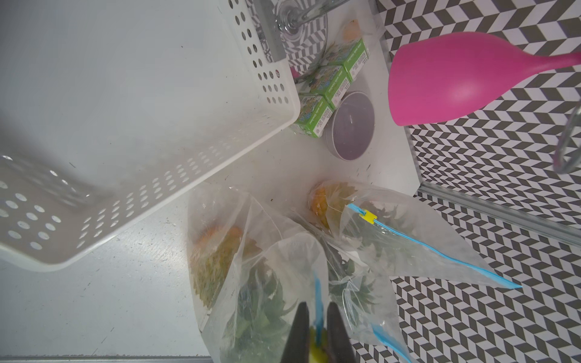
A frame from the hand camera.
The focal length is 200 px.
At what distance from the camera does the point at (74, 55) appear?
about 0.202 metres
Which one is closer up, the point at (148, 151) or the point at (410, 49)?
the point at (410, 49)
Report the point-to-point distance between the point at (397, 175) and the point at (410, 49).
about 0.486 metres
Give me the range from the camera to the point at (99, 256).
about 0.269 metres
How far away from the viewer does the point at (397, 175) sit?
about 0.648 metres
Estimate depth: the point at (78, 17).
about 0.196 metres
